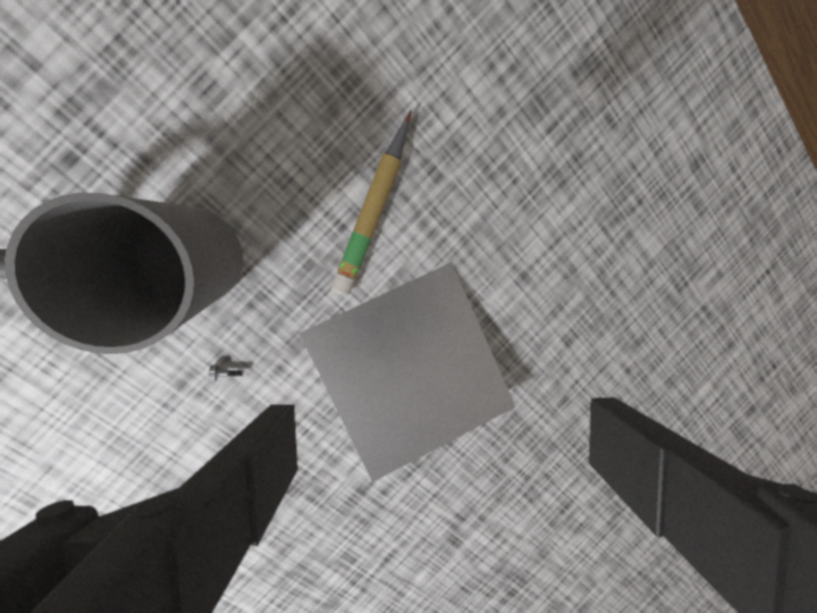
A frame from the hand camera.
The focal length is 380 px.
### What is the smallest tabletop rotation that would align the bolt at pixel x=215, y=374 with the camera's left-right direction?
5 deg

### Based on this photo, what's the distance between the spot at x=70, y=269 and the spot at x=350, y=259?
145 millimeters

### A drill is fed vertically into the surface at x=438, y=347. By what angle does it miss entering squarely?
11 deg

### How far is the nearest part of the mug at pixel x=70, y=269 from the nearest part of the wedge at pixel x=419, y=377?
55 millimeters

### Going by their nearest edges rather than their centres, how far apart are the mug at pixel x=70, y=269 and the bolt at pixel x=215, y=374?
42 millimeters

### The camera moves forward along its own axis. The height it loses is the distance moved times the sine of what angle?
73 deg

